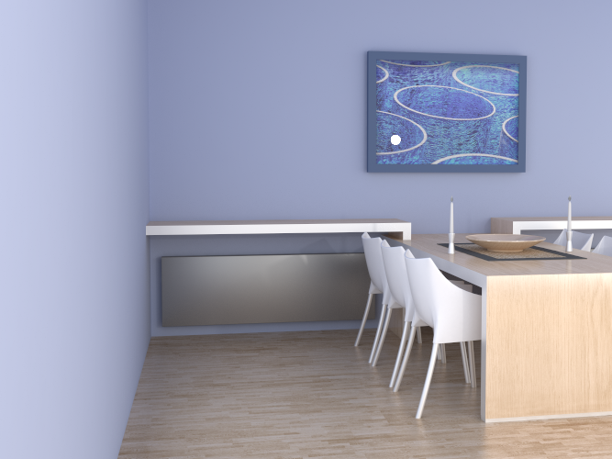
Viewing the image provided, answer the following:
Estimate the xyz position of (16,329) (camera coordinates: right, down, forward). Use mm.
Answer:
(-560, 192, 1626)

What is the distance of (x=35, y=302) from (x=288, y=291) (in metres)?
4.27

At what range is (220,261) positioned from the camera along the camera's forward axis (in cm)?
597

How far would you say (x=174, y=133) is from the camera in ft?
19.5

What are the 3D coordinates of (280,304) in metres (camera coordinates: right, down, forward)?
(-0.19, 0.55, 6.05)

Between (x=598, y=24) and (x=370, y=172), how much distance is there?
2207mm

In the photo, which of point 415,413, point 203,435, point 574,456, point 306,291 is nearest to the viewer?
point 574,456

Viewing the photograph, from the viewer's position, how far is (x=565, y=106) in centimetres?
630

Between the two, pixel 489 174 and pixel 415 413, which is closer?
pixel 415 413

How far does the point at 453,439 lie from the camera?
146 inches

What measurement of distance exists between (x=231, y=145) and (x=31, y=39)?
422cm

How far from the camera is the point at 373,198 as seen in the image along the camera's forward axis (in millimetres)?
6158

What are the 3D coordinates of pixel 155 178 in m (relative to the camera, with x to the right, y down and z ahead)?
(-1.08, -0.37, 5.94)

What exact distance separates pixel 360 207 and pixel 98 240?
342 cm

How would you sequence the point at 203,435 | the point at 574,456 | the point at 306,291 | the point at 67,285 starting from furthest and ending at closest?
the point at 306,291, the point at 203,435, the point at 574,456, the point at 67,285

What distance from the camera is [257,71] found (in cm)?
597

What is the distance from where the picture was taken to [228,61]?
234 inches

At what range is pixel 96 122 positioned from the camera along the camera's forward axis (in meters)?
2.90

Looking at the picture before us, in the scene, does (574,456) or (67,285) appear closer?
(67,285)

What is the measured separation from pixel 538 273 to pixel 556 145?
2645 mm

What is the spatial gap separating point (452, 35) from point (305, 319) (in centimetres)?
243

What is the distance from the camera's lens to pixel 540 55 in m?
6.24

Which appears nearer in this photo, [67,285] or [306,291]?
[67,285]
